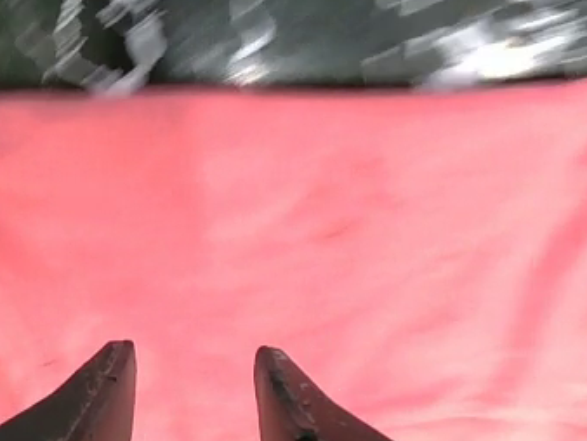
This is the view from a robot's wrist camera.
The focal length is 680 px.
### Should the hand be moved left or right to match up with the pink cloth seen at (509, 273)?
right

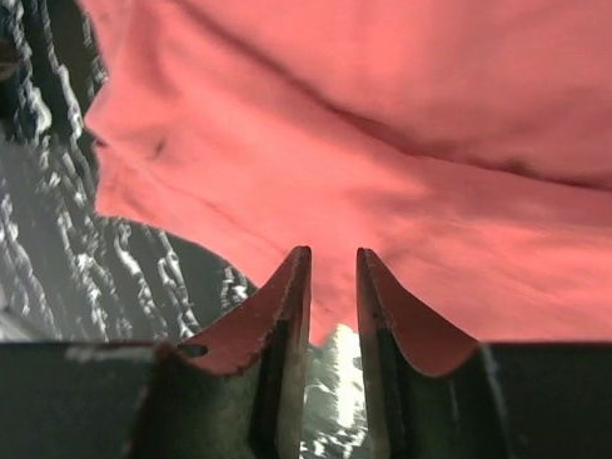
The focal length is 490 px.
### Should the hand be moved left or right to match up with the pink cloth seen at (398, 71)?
right

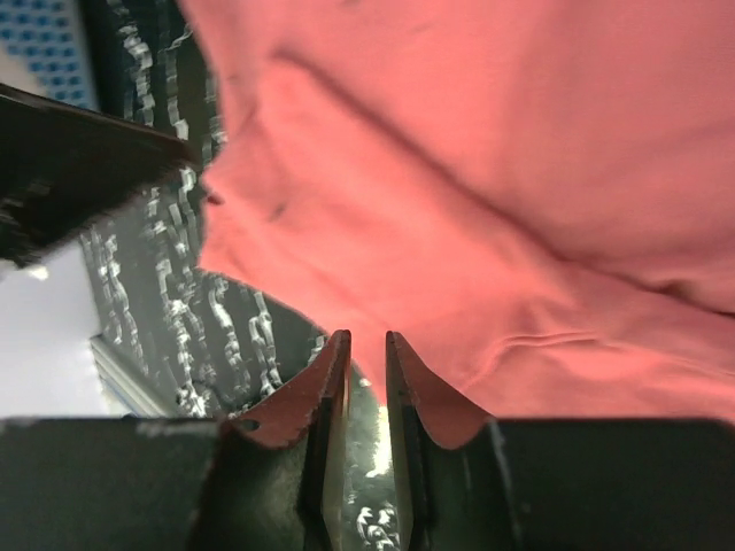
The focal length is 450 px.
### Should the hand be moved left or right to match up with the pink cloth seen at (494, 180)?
right

